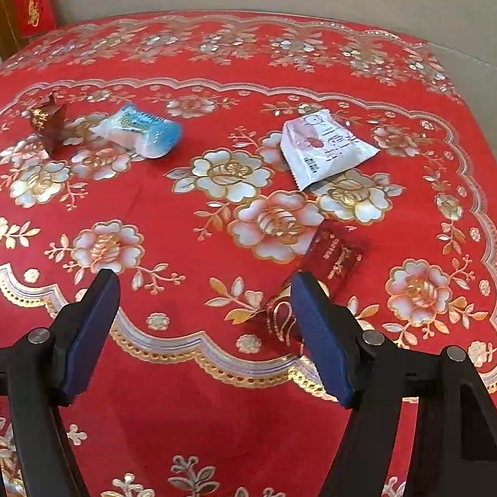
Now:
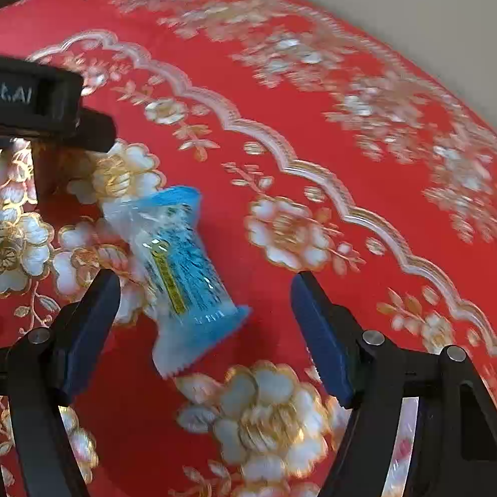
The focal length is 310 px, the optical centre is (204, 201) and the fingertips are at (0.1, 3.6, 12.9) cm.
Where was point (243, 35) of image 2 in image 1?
[125, 48]
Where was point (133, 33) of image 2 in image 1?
[56, 76]
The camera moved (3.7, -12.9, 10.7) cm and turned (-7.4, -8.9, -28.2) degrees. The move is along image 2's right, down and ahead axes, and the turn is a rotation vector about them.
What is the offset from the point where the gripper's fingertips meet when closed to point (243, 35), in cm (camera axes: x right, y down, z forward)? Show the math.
Same point in image 1: (125, 48)
Lens distortion: too large to triangulate
Estimated depth ≈ 28.6 cm
Right of the camera ≈ 4.1 cm
Down from the camera ≈ -17.1 cm
From the fingertips = (right, down, depth) - fingertips = (4.1, -17.1, 28.6) - (0.1, 3.6, 12.9) = (4.0, -20.7, 15.7) cm
Would closing now pinch that exact spot? no
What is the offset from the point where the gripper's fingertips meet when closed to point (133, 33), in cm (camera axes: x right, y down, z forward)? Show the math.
Same point in image 1: (56, 76)
Lens distortion: too large to triangulate
Estimated depth ≈ 27.4 cm
Right of the camera ≈ -7.2 cm
Down from the camera ≈ -16.9 cm
From the fingertips = (right, down, depth) - fingertips = (-7.2, -16.9, 27.4) - (0.1, 3.6, 12.9) = (-7.3, -20.5, 14.5) cm
Would closing now pinch that exact spot? no
